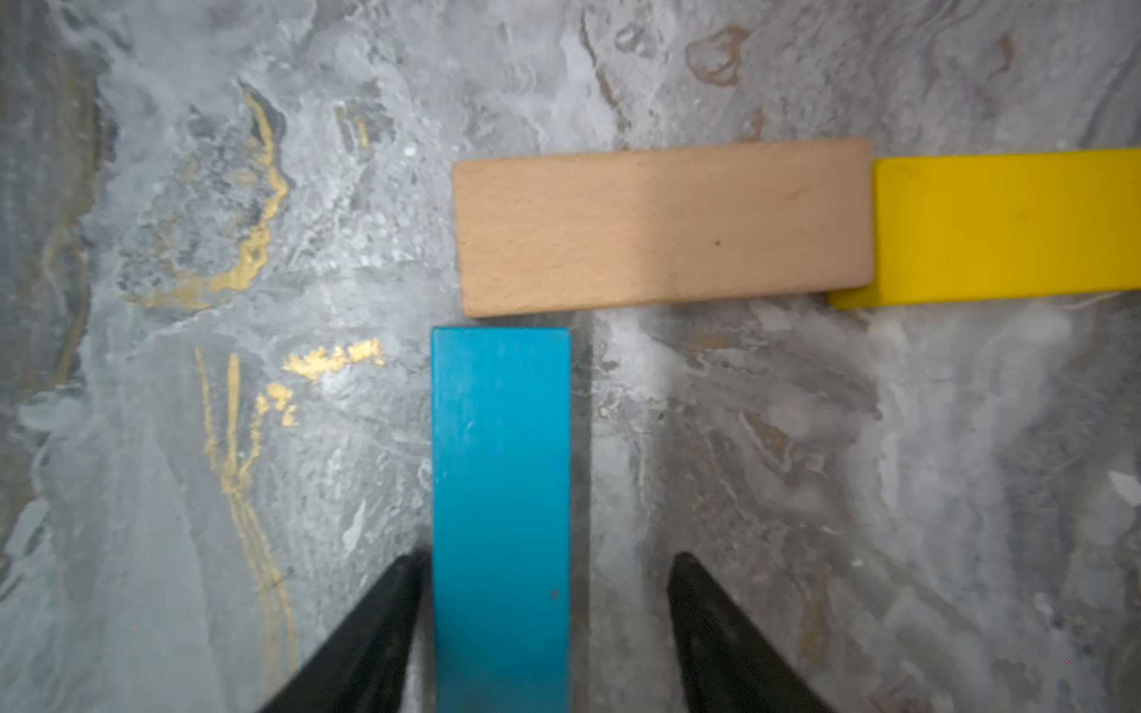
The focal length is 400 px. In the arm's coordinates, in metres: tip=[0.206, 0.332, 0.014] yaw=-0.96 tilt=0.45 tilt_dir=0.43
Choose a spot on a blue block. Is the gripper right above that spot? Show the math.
Blue block: at (501, 372)
Going straight down, the gripper lands at: (550, 579)
Gap right in the image ≈ -0.011 m
Gap up in the image ≈ 0.047 m
Image right, in the arm's axes = (cos(yaw), sin(yaw)) = (cos(-0.96), sin(-0.96)) = (0.574, -0.819)
Image up, in the arm's axes = (-sin(yaw), cos(yaw)) = (0.819, 0.574)
Move = gap right × image right + gap up × image up = -0.011 × (0.574, -0.819) + 0.047 × (0.819, 0.574) = (0.032, 0.036) m
New position = tip + move = (0.206, 0.332) + (0.032, 0.036) = (0.238, 0.368) m
Length of the move = √(0.032² + 0.036²) = 0.048 m
Lined up (within 0.02 m)? 0.048 ≥ 0.02, so no
